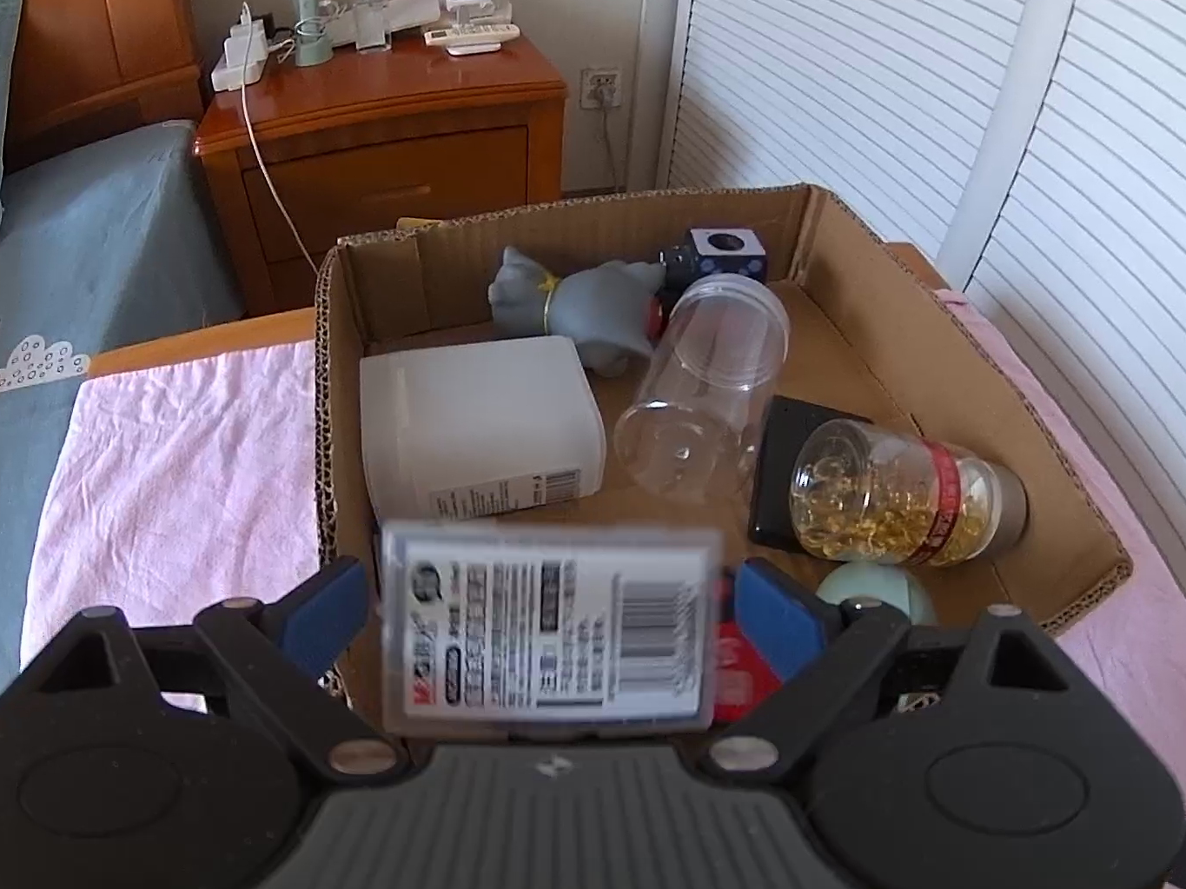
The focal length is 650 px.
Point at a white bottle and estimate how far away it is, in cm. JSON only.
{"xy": [369, 10], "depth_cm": 80.2}
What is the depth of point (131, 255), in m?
0.547
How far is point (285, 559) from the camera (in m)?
0.244
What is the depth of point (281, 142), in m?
0.695
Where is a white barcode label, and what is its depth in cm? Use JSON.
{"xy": [514, 494], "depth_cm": 22.9}
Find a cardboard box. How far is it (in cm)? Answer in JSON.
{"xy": [876, 348], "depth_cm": 29.3}
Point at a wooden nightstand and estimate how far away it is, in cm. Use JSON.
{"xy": [369, 140], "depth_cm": 73.5}
